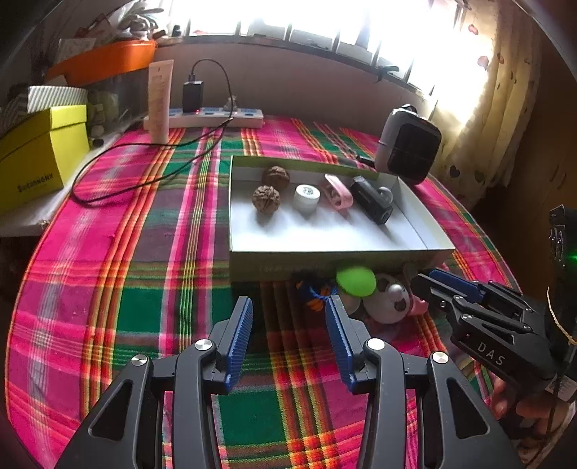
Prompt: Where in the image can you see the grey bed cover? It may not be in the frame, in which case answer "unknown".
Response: unknown

Prompt: For a two-finger grasp, how wide is the white cap in centimeters? It may not be in the frame, in which case answer "unknown".
Response: 2.7 cm.

Prompt: Where in the image can you see the green disc? It may not be in the frame, in which case answer "unknown".
Response: (354, 281)

